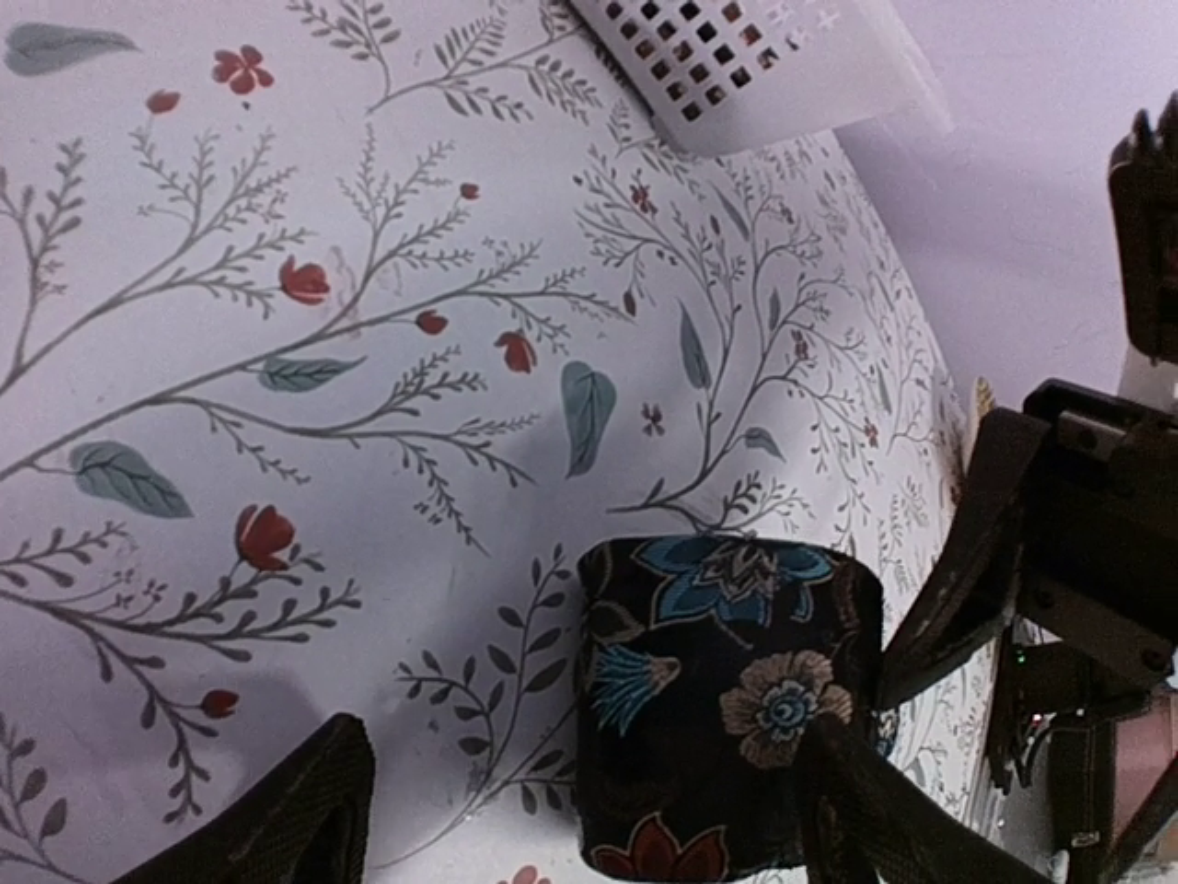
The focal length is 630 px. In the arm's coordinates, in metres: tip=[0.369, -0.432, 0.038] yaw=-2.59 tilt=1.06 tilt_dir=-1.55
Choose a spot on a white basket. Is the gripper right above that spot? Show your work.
White basket: pixel (733, 74)
Going straight down, the gripper lands at: (473, 736)
Gap right in the picture ≈ 0.055 m
Gap up in the picture ≈ 0.208 m
Picture right, in the arm's axes = (cos(yaw), sin(yaw)) = (cos(-2.59), sin(-2.59)) = (-0.852, -0.524)
Picture up, in the arm's axes = (-sin(yaw), cos(yaw)) = (0.524, -0.852)
Move = gap right · picture right + gap up · picture up = 0.055 · (-0.852, -0.524) + 0.208 · (0.524, -0.852) = (0.062, -0.206) m
Target = tip + move = (0.369, -0.432) + (0.062, -0.206) = (0.431, -0.638) m
Distance to move = √(0.062² + (-0.206)²) = 0.215 m
Lined up (within 0.02 m)? 0.215 ≥ 0.02, so no
